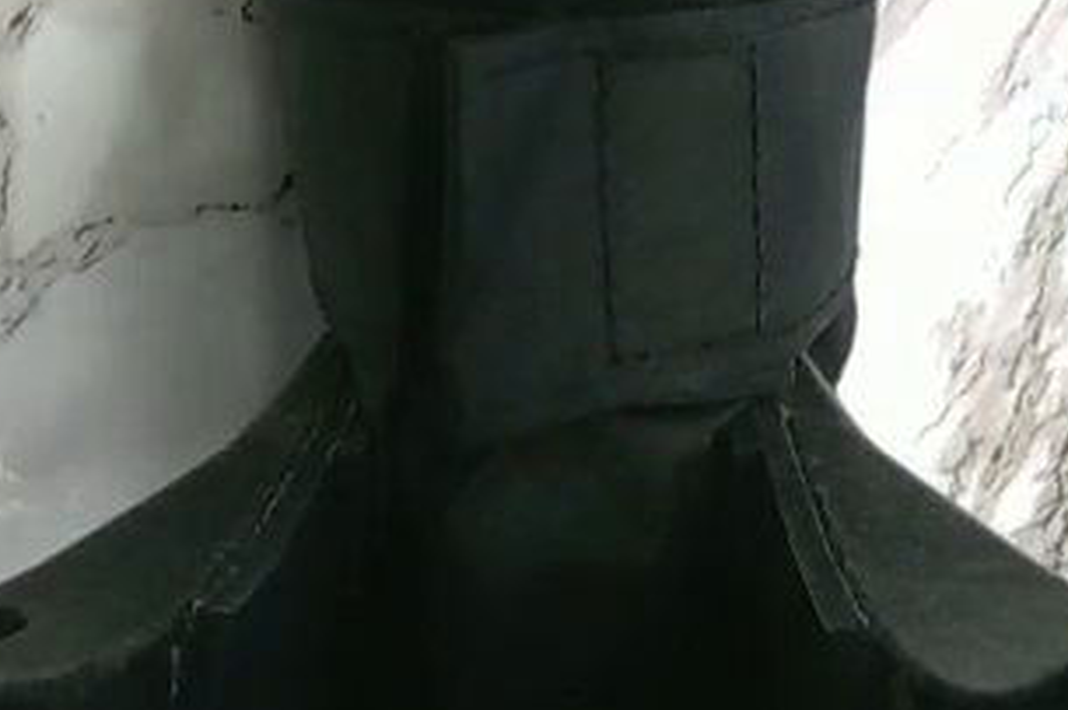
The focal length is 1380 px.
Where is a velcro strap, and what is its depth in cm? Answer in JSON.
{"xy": [597, 211], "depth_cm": 10.8}
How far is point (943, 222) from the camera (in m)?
0.196
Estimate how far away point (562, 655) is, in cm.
11.1
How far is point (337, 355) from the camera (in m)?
0.124
